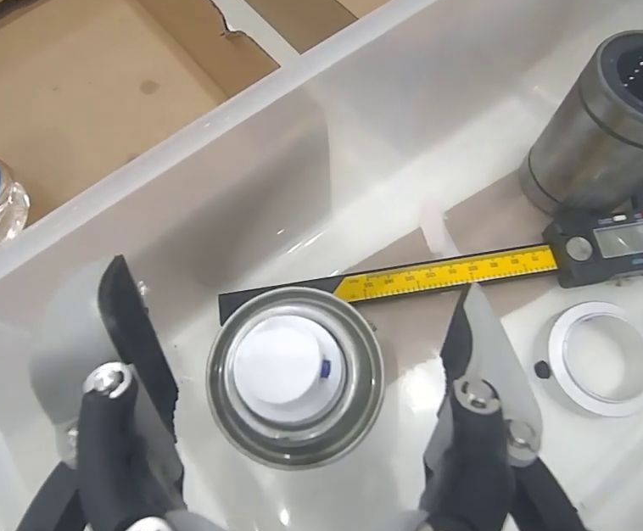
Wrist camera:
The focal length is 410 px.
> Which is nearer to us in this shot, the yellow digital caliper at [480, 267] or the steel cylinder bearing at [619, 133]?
the steel cylinder bearing
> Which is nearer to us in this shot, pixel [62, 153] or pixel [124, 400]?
pixel [124, 400]
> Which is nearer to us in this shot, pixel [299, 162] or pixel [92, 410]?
pixel [92, 410]
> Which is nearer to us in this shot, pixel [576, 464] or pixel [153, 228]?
pixel [153, 228]
